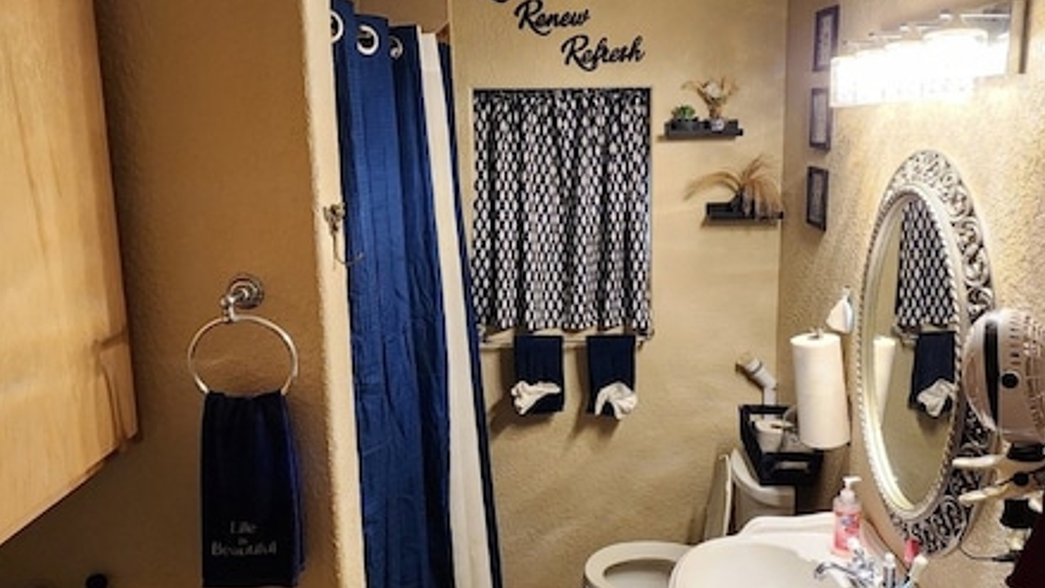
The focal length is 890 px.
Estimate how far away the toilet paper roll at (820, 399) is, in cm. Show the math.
Edge pixels: (815, 331), (826, 453)
Physical span ≈ 32.8 cm
Span in the image = √((826 - 815)² + (453 - 331)²) = 122 px
Depth = focal length · physical span / span in the image = 890 · 32.8 / 122 = 239.3 cm
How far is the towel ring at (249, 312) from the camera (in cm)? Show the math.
Edge pixels: (247, 276), (205, 397)
Physical span ≈ 20.4 cm
Span in the image = √((247 - 205)² + (397 - 276)²) = 128 px
Depth = focal length · physical span / span in the image = 890 · 20.4 / 128 = 141.8 cm
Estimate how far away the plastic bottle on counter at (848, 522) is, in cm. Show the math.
Edge pixels: (848, 476), (845, 557)
Physical span ≈ 19.5 cm
Span in the image = √((848 - 845)² + (557 - 476)²) = 81 px
Depth = focal length · physical span / span in the image = 890 · 19.5 / 81 = 214.3 cm
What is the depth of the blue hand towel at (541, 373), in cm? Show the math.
Edge pixels: (536, 333), (536, 417)
Physical span ≈ 29.8 cm
Span in the image = 417 - 333 = 84 px
Depth = focal length · physical span / span in the image = 890 · 29.8 / 84 = 315.7 cm
